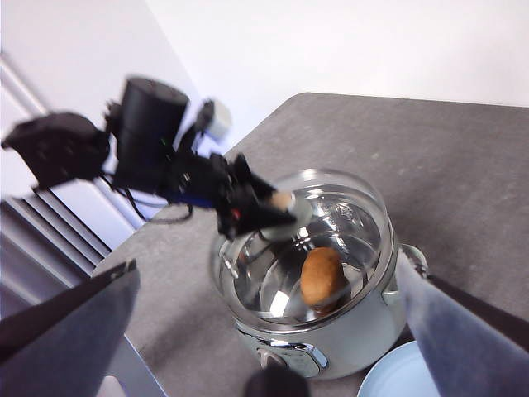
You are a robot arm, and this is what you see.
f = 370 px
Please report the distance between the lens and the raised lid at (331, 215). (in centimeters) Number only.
55.4

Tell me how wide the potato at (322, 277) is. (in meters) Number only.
0.062

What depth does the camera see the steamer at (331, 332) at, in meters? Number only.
0.403

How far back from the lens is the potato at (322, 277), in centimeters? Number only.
47.2

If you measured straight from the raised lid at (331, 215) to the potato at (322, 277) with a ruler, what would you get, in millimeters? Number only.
113

